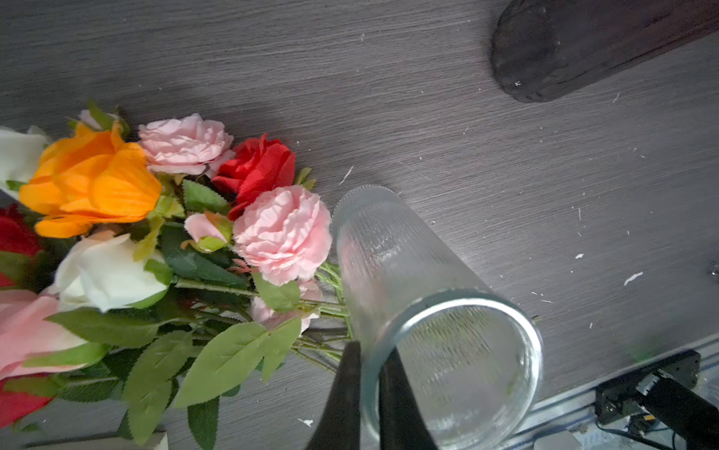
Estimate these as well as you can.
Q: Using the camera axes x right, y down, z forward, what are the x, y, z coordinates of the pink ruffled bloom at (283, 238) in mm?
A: (-64, 16, 186)
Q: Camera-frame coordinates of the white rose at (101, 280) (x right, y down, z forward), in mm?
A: (-168, 38, 158)
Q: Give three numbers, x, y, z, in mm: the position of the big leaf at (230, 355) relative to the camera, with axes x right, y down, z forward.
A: (-111, 105, 202)
